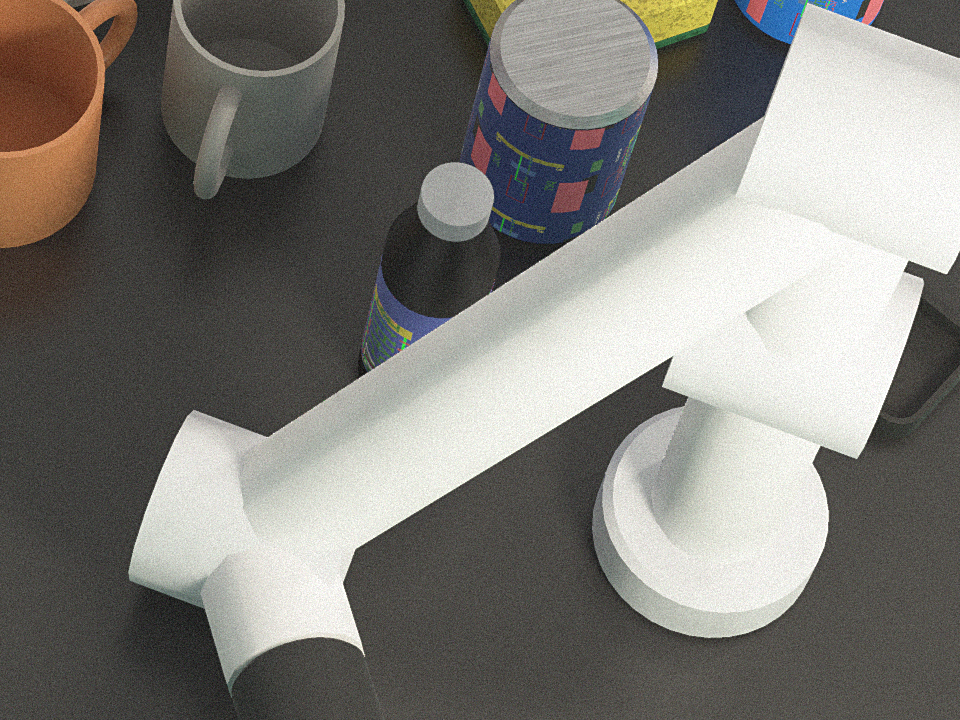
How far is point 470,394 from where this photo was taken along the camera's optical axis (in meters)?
1.515

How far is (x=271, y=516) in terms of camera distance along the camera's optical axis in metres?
1.583

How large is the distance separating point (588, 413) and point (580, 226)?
0.088 meters

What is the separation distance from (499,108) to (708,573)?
22.1 cm

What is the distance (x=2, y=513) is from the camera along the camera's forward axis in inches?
65.75

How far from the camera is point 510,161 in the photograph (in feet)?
5.617

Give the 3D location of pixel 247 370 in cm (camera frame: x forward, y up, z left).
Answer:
(171.8, -0.5, 10.3)

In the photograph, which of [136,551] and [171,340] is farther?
[171,340]

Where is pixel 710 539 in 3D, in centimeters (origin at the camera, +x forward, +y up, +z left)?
(164.7, -7.6, -9.7)

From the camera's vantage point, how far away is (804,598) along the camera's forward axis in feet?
5.588

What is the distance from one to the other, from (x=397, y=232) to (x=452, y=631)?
0.585 ft

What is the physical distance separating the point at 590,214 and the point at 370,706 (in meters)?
0.293

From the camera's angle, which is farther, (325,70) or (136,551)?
(325,70)

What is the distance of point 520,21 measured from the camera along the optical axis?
1.691 metres

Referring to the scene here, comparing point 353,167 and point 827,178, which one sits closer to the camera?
point 827,178

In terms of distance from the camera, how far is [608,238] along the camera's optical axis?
4.831 ft

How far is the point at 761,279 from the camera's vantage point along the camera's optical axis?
4.740ft
